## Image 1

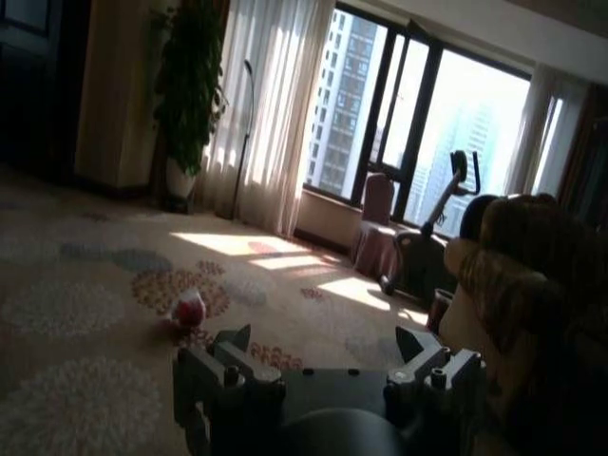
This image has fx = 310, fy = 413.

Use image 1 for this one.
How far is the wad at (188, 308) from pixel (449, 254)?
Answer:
5.8 feet
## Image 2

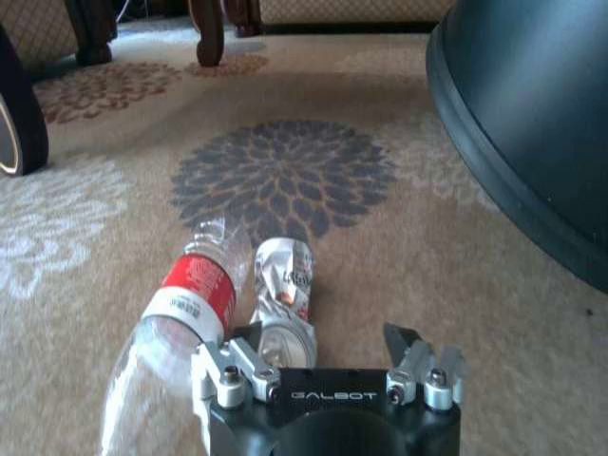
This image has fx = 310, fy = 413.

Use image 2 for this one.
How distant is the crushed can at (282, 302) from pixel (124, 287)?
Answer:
0.7 feet
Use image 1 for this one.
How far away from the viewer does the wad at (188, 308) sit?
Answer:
4.9 feet
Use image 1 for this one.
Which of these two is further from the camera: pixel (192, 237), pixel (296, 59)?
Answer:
pixel (296, 59)
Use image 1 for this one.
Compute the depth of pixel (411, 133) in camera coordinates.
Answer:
13.1 feet
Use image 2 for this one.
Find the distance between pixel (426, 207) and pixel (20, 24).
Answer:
4.1 feet
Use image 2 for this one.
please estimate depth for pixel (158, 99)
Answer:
2.7 feet
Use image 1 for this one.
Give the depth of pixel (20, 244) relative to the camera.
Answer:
5.7 feet
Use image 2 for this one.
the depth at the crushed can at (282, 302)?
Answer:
0.9 feet
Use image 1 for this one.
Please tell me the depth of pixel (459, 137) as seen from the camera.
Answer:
13.2 feet
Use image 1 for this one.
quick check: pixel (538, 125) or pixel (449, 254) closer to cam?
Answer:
pixel (449, 254)
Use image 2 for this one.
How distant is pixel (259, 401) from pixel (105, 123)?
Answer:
2.6 feet
